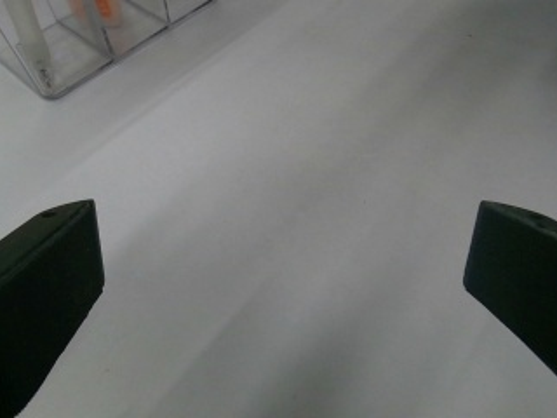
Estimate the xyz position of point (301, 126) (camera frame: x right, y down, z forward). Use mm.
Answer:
(11, -41, 188)

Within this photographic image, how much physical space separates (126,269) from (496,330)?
0.462ft

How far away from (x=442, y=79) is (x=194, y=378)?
0.193m

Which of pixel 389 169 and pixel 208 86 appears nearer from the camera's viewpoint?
pixel 389 169

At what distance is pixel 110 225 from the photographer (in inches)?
6.12

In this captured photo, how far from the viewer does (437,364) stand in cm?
13.3

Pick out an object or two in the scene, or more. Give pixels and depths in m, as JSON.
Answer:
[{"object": "organizer", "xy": [73, 53], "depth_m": 0.185}]

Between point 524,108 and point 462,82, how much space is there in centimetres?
3.3

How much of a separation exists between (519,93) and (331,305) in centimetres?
15.8

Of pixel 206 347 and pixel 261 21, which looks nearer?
pixel 206 347

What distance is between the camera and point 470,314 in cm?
14.3

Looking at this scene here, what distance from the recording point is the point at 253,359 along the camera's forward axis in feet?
0.430

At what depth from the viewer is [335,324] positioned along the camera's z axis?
0.139 metres

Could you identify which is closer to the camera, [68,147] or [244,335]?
[244,335]

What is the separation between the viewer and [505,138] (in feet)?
0.621

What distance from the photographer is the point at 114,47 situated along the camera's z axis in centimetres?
20.1

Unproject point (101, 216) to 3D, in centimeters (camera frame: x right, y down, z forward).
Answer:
(-7.6, 0.3, 15.8)

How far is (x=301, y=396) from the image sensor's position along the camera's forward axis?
0.126m
